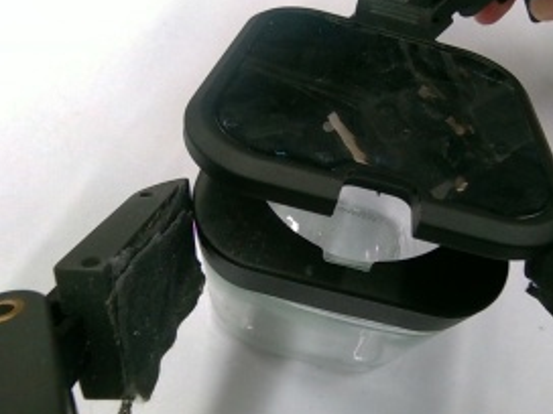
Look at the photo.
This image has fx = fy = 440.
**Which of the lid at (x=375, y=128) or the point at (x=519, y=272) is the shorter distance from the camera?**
Of the point at (x=519, y=272) and the lid at (x=375, y=128), the one nearer the lens is the lid at (x=375, y=128).

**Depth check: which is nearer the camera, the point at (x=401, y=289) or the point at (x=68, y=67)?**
Of the point at (x=401, y=289) and the point at (x=68, y=67), the camera is closer to the point at (x=401, y=289).

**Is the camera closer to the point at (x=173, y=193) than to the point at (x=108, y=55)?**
yes

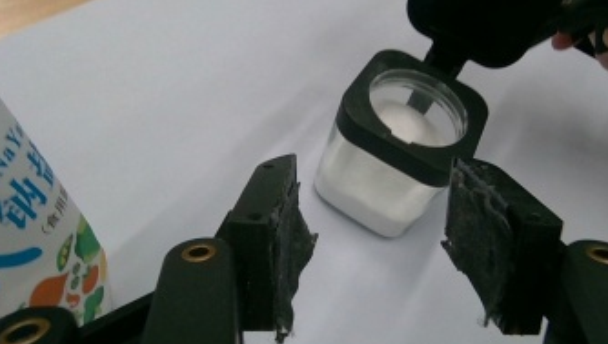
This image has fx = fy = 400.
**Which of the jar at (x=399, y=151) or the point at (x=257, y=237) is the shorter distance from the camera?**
Of the point at (x=257, y=237) and the jar at (x=399, y=151), the one nearer the lens is the point at (x=257, y=237).

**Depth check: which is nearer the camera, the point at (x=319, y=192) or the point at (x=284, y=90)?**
Of the point at (x=319, y=192) and the point at (x=284, y=90), the camera is closer to the point at (x=319, y=192).

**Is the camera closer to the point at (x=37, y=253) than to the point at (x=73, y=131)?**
yes

